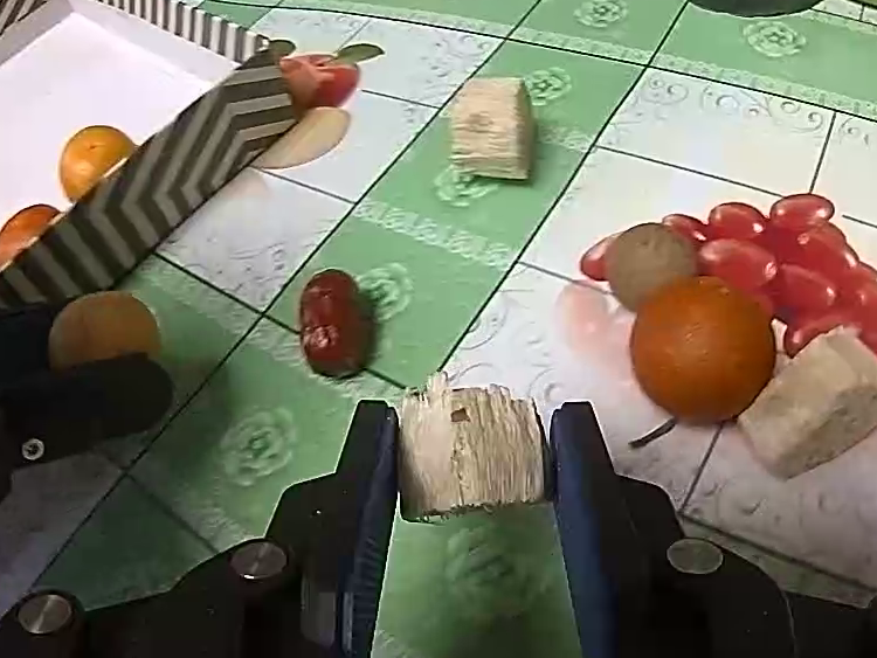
If the red date were slid straight toward the kiwi-like brown fruit at x=640, y=263, would it move right or left across the image? right
For a person standing where the camera is and facing the same way, which hand, left or right, is nearer to the kiwi-like brown fruit at x=640, y=263? right
